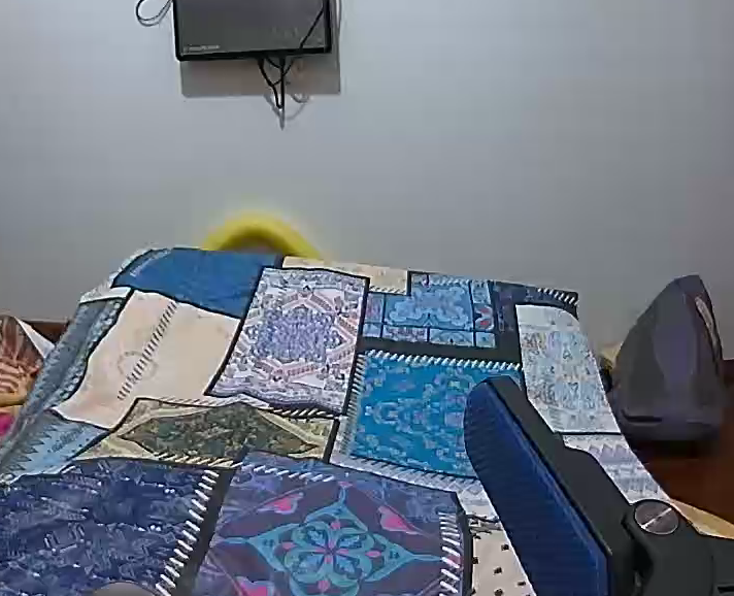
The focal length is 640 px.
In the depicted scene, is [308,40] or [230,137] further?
[230,137]

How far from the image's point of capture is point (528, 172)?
64.10 inches

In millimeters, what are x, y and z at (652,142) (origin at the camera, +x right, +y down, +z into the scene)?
(799, -387, 1589)

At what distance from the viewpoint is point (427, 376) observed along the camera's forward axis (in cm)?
84.1

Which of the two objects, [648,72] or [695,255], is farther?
[695,255]

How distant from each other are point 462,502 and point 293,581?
0.194 metres

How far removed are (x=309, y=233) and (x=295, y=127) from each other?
287mm

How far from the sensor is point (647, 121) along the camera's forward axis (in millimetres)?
1570

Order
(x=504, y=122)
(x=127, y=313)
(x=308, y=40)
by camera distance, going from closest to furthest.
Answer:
(x=127, y=313)
(x=308, y=40)
(x=504, y=122)

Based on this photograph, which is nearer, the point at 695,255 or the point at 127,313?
the point at 127,313

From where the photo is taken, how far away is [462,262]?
1.721 metres

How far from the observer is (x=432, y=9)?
1489mm

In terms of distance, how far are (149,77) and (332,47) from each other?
1.642ft

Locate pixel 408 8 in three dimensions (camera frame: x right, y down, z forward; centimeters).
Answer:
(12.9, -71.5, 148.9)

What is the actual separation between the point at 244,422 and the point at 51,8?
144.9 cm

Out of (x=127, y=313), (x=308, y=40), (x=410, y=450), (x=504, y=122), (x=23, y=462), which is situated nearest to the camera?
(x=23, y=462)

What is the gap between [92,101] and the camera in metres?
1.581

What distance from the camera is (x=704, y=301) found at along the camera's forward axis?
1.594 metres

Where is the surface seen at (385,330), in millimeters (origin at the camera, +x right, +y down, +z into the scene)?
(27, 47, 921)

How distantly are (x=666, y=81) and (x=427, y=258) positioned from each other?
83.0cm

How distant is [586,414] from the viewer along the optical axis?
0.790 metres

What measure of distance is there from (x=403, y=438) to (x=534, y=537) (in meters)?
0.634

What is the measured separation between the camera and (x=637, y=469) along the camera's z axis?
2.136ft
